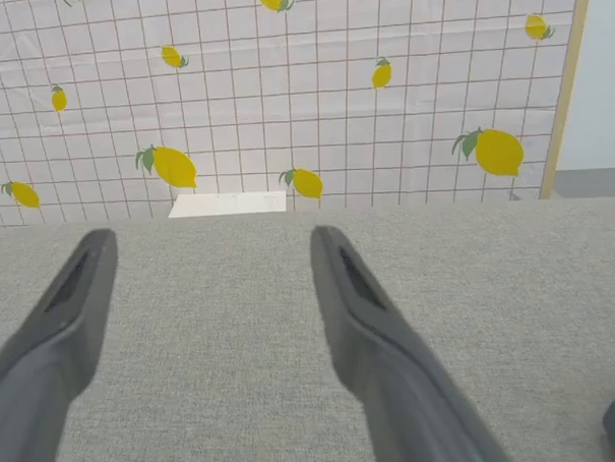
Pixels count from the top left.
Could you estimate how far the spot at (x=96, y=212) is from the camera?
98.9 cm
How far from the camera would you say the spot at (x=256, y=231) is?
41.4 cm
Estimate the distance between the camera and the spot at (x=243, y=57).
85.5 cm
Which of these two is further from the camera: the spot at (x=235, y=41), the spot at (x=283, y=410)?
the spot at (x=235, y=41)
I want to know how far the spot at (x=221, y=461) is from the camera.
22.6 cm
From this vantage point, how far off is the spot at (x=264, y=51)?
85.3 cm
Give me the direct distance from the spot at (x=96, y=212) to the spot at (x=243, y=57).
44.4 cm
